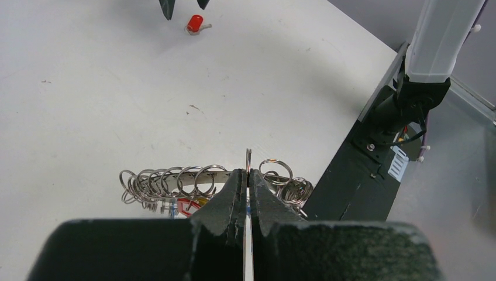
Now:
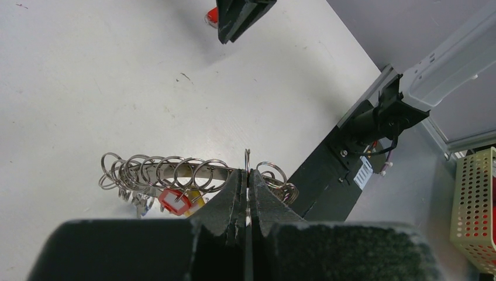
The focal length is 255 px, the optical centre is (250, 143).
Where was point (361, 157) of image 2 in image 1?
[392, 147]
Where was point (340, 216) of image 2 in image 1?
[381, 214]
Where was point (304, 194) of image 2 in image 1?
[336, 197]
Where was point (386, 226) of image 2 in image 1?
on the gripper
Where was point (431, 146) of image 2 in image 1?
[474, 117]
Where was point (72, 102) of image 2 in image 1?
[97, 155]
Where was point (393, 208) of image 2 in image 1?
[441, 195]
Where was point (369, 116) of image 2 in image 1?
[391, 102]
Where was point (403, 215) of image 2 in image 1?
[455, 200]
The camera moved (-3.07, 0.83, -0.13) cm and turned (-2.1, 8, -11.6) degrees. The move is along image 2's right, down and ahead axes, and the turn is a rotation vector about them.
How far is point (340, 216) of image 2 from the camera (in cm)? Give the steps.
Match in image 1: (381, 214)
Lens distortion: small
Without the rotation = (381, 214) rotated by (2.1, -8, 11.6) degrees = (323, 220)
Parallax in x = 323 − 340 = -17 px
Pixels from centre = 323 − 250 = 73 px
Depth = (focal length × move right − pixels from centre × move ahead) / parallax = (255 × (-3.07) − 73 × (-0.13)) / (-17) = (-782.85 − (-9.49)) / (-17) = -773.36 / (-17) = 45.5 cm
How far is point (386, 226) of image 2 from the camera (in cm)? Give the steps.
Match in image 1: it moves with the camera, so can't triangulate
Depth ≈ 3.4 cm
